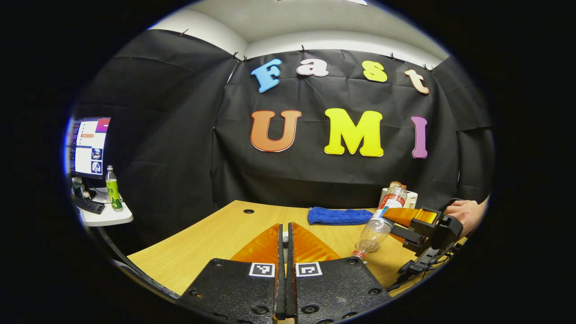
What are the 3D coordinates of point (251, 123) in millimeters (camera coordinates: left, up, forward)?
(223, 295, 863)

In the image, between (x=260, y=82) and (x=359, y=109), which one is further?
(x=260, y=82)

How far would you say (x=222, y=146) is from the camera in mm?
856

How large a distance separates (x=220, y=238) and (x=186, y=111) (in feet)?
2.502

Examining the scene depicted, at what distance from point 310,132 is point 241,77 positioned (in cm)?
78.9

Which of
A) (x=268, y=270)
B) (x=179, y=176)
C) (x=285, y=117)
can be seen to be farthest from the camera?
(x=285, y=117)

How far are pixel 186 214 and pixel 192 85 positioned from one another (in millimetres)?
891

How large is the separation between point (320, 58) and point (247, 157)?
0.999 m

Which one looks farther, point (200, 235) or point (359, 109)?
point (359, 109)

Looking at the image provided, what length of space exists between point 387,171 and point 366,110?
1.358ft

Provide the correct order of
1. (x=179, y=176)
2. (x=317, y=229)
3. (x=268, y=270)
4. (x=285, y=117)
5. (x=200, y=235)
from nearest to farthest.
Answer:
(x=268, y=270)
(x=200, y=235)
(x=317, y=229)
(x=179, y=176)
(x=285, y=117)

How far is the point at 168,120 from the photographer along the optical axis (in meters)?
0.530

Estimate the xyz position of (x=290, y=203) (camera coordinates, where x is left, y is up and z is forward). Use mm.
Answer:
(-23, -247, 780)

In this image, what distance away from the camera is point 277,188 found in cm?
78.7

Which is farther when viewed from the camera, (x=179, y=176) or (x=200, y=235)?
(x=179, y=176)

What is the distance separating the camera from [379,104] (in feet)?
2.217

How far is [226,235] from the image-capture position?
392mm

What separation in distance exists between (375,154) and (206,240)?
86.7cm

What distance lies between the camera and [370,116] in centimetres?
68.7

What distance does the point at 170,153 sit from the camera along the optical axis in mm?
573

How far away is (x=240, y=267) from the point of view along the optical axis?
0.203 feet

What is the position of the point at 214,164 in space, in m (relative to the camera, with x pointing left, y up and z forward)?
(0.455, 0.003, 0.836)

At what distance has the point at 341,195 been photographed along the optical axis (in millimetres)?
712
